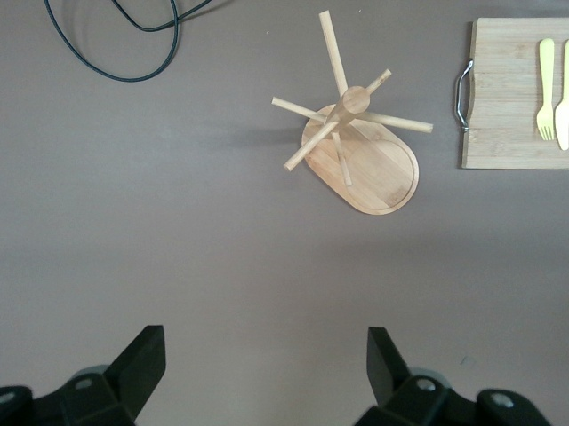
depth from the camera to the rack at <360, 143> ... 23 inches
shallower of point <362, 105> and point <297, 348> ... Point <362, 105>
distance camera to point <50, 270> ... 25 inches
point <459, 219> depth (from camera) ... 24 inches
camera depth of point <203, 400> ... 26 inches
